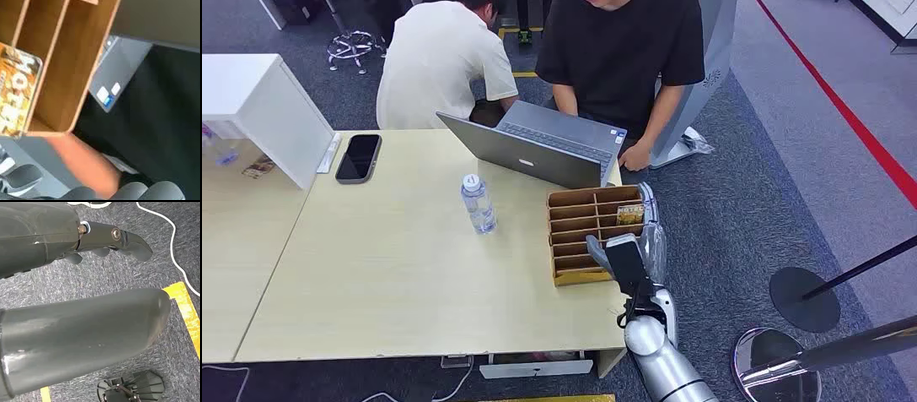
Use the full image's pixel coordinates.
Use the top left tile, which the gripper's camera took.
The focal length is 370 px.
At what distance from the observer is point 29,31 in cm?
24.0

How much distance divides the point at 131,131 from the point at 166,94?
11.0 centimetres

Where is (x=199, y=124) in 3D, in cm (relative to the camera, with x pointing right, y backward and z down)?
(20.0, -76.0, 5.0)

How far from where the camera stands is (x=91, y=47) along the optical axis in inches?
9.73

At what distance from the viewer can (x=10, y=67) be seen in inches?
8.63

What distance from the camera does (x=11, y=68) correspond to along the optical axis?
0.22 meters

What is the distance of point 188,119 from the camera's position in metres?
0.77

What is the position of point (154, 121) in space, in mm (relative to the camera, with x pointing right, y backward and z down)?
(115, -797, 47)

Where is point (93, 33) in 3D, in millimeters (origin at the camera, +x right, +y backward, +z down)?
(-5, -246, -44)

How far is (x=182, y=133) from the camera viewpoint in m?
0.77

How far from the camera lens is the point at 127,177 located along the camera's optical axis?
81.2 centimetres

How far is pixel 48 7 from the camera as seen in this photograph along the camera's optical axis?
23.0 centimetres

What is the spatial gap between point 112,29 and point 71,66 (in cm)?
3.9

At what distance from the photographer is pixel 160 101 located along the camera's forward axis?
80.5cm
